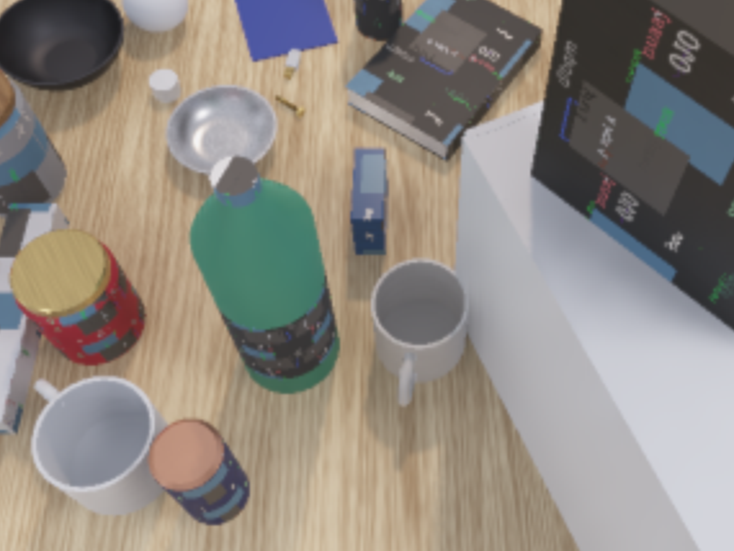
The distance between the lens and the jar at (78, 297) is 82.3 cm.
Seen from the camera, the book at (444, 68) lies at a depth of 101.4 cm.
In camera coordinates, the mug at (99, 444) has a depth of 89.4 cm.
